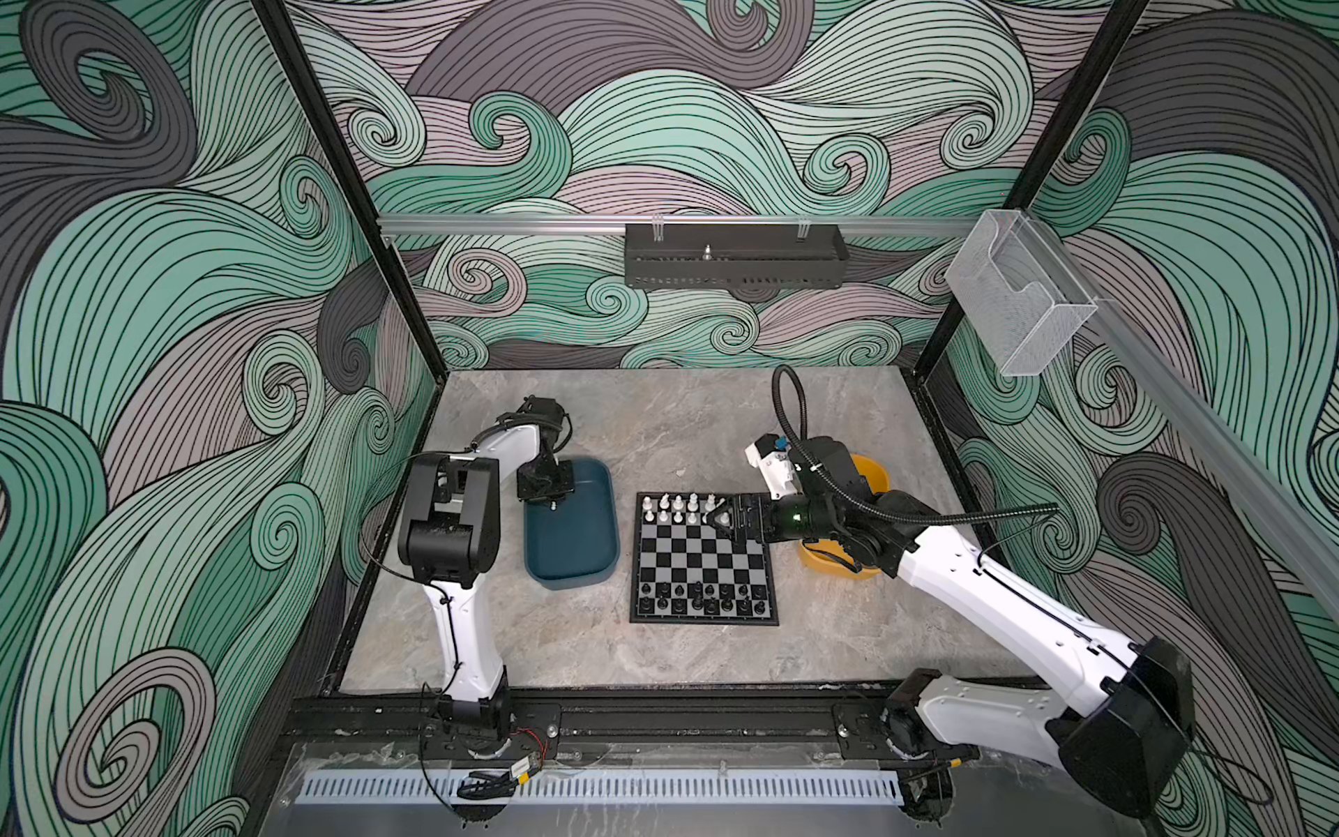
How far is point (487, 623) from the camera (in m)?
0.64
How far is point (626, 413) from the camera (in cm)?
118.0
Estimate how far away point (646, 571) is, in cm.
89.4
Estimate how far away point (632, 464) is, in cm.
107.6
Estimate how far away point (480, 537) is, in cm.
54.2
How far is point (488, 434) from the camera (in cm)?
65.7
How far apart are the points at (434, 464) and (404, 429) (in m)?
0.65
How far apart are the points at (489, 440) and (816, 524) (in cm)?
42.6
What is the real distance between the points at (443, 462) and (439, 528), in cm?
7.7
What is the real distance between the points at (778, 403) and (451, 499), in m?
0.41
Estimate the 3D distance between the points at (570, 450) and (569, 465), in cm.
15.6
